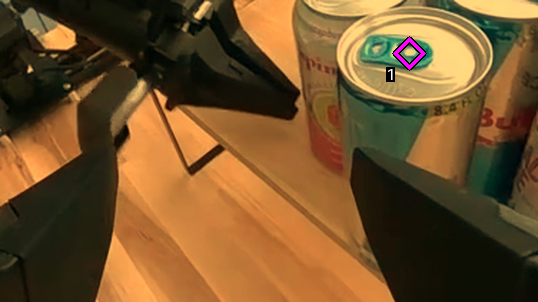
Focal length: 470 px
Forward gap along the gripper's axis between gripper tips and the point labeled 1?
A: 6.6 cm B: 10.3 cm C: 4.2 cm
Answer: A
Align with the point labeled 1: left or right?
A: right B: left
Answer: A
